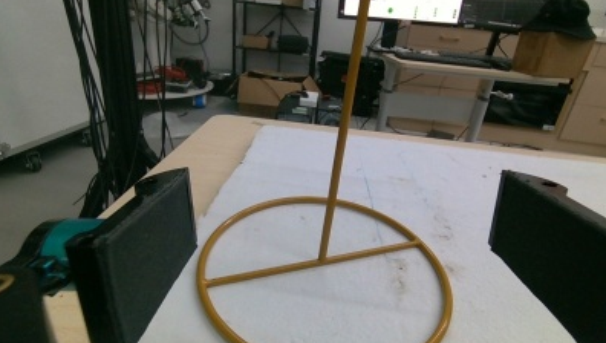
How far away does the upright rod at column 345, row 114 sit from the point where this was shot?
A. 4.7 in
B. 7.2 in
B.
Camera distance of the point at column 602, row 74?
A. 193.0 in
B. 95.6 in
B.
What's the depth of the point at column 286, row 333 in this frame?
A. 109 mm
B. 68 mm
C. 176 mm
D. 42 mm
C.
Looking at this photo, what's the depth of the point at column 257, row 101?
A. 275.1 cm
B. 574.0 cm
A.
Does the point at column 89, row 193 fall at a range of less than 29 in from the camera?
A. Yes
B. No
B.
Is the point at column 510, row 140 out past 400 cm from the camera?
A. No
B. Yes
A.
